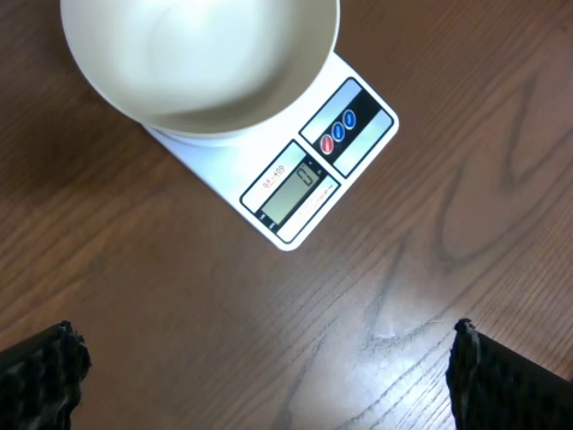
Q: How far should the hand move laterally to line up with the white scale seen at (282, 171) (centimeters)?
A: Right 1.1 cm
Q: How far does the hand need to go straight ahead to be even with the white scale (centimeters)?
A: About 22.8 cm
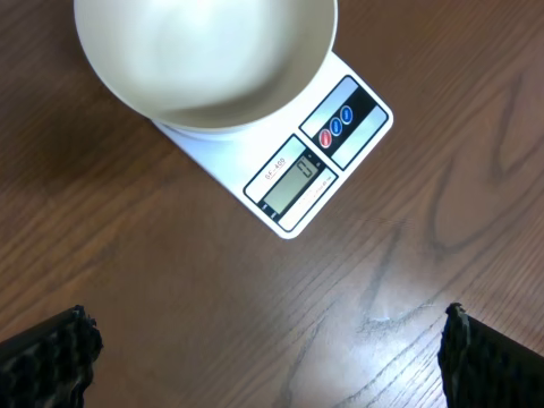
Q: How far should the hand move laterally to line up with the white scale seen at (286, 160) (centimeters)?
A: Right 1.3 cm
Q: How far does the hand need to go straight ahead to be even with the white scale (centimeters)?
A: About 22.9 cm
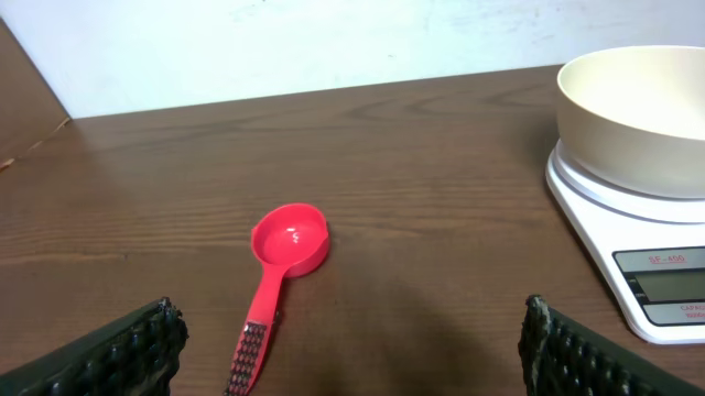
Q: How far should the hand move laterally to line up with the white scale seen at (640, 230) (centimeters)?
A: Right 21.5 cm
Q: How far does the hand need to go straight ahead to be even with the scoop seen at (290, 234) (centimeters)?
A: About 20.7 cm
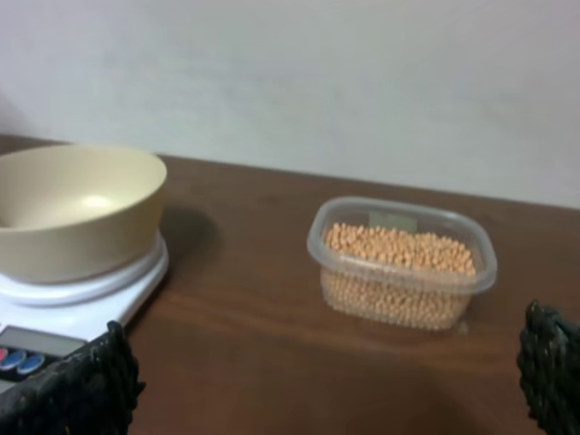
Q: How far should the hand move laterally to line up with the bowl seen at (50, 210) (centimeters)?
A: Left 26.2 cm
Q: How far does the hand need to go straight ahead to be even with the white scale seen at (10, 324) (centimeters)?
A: About 15.7 cm
